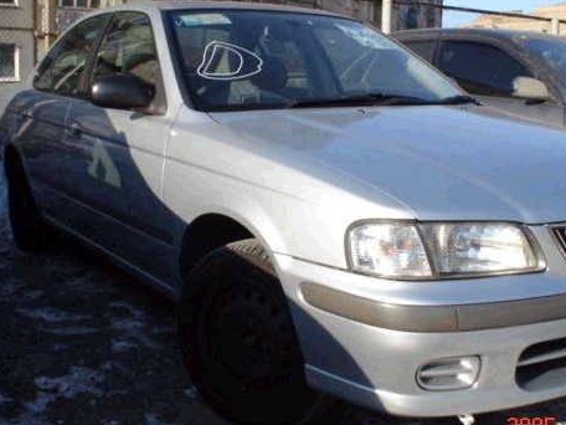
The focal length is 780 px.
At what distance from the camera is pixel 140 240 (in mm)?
3414

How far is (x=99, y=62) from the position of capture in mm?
4106

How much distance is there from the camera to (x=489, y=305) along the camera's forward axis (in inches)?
85.8

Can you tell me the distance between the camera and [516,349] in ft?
7.36

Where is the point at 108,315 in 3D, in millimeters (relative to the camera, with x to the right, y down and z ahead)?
(-864, 507, 3936)

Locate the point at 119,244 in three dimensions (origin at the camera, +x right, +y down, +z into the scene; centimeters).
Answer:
(-75, 14, 363)

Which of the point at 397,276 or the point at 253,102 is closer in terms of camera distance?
the point at 397,276

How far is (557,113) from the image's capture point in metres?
5.13

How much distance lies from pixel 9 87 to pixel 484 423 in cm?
391

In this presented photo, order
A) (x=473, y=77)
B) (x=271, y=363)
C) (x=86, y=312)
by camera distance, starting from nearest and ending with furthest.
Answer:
(x=271, y=363) → (x=86, y=312) → (x=473, y=77)

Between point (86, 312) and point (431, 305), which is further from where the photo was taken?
point (86, 312)

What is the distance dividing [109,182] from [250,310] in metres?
1.28

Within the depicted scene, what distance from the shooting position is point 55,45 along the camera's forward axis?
4841 mm

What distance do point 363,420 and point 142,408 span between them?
82 cm

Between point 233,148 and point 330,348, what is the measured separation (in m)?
0.85

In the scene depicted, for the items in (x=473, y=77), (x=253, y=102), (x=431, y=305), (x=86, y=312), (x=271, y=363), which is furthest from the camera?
(x=473, y=77)

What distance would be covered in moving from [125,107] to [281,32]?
86 centimetres

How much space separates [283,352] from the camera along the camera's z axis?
2.53 m

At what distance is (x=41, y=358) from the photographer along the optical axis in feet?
11.1

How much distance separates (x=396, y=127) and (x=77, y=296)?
211 centimetres

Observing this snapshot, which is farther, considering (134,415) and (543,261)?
(134,415)

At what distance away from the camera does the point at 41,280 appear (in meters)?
4.52

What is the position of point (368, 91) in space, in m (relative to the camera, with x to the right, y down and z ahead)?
(0.39, -0.55, 3.55)
